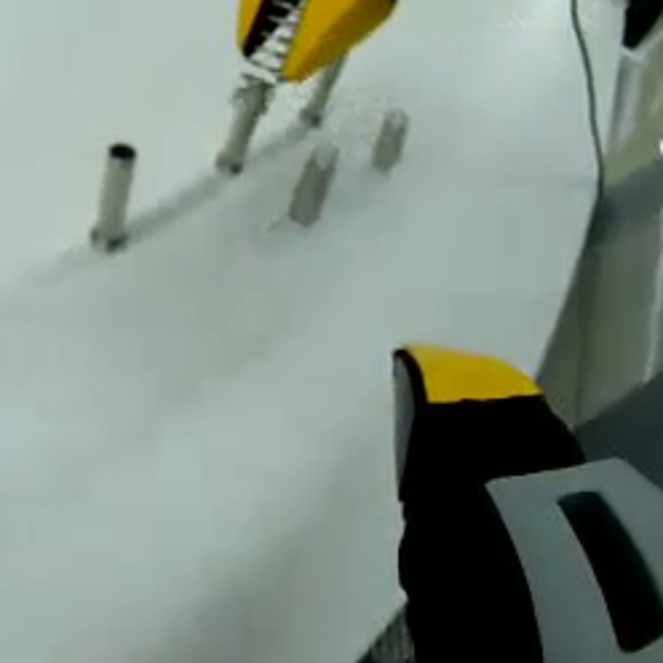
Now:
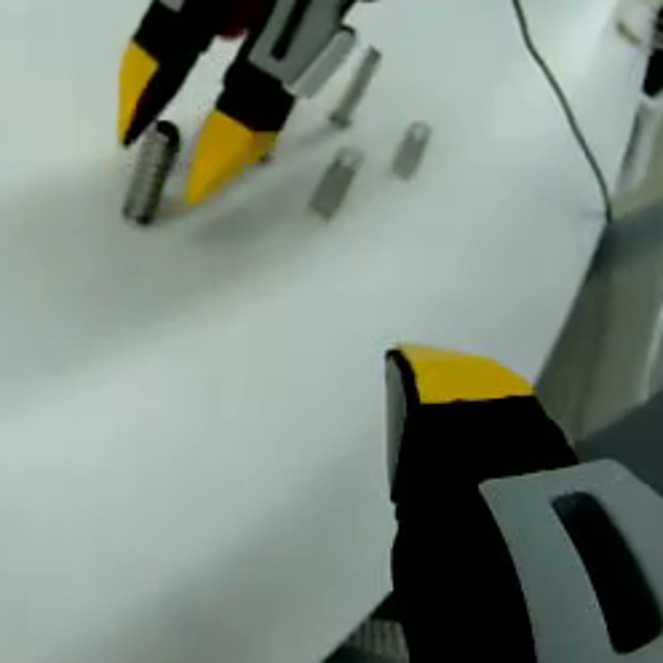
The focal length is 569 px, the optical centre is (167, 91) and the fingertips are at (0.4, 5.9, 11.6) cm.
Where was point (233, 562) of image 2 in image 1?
[237, 581]
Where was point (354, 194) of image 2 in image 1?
[334, 192]
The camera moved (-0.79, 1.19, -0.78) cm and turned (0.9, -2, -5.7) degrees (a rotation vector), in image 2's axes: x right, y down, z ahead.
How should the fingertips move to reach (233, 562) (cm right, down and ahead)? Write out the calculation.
Match in image 1: (237, 581)
Lens distortion: too large to triangulate
Depth ≈ 14.7 cm
Right of the camera ≈ 2.3 cm
Down from the camera ≈ 16.5 cm
From the fingertips = (right, down, depth) − fingertips = (2.3, 16.5, 14.7) − (0.4, 5.9, 11.6) = (1.9, 10.6, 3.1) cm
Between the fingers? no
